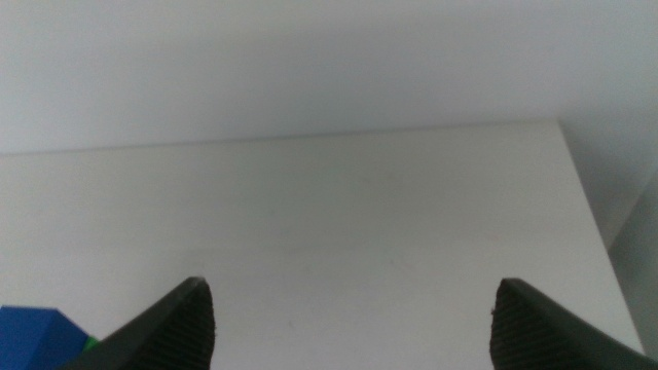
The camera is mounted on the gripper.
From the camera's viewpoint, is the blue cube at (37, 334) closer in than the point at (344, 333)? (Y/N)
Y
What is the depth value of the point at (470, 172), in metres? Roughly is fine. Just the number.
0.61
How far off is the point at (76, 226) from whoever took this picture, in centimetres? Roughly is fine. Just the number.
62
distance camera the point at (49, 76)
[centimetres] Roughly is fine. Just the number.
65
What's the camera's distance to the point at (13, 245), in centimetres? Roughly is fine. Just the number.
61
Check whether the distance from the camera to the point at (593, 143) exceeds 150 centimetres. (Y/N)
N
